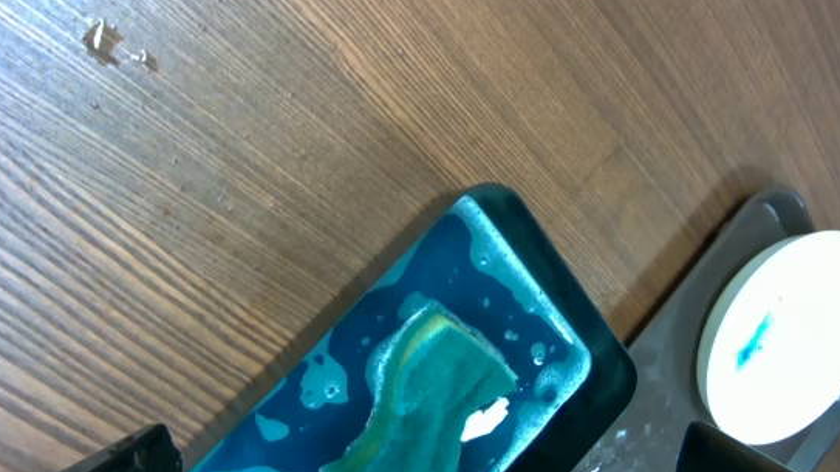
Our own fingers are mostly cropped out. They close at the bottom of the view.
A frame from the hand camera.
[INFO] lateral correction for the basin at [506, 240] (mm): 46 to the right
[INFO] TCP to the basin at [506, 240] along tool axis (mm): 206
